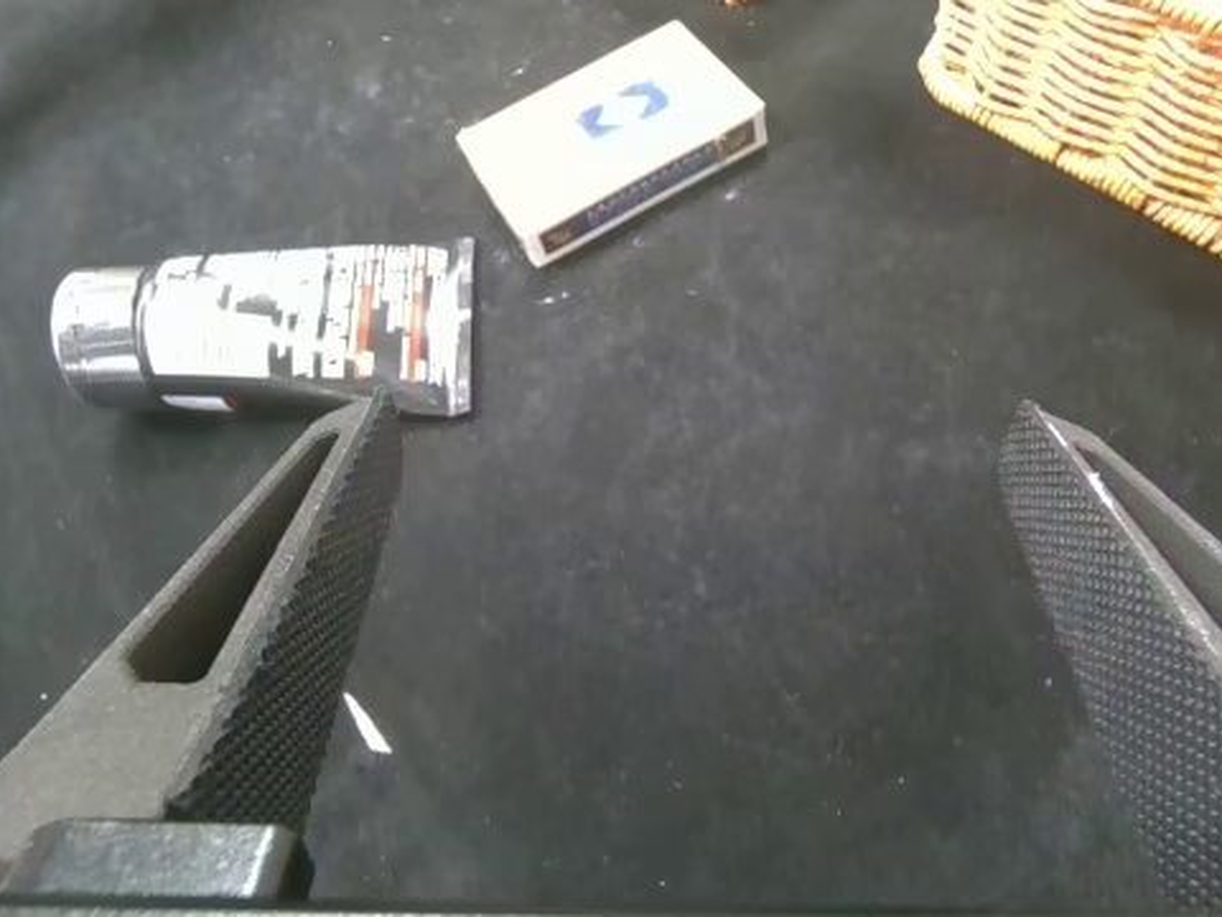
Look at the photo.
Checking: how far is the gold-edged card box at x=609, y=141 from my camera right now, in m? Its depth is about 0.289 meters.
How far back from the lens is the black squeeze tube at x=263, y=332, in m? 0.261 meters or so.
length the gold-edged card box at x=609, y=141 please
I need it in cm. I'd guess 9.6 centimeters.
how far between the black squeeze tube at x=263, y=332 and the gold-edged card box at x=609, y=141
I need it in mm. Close to 133 millimeters.
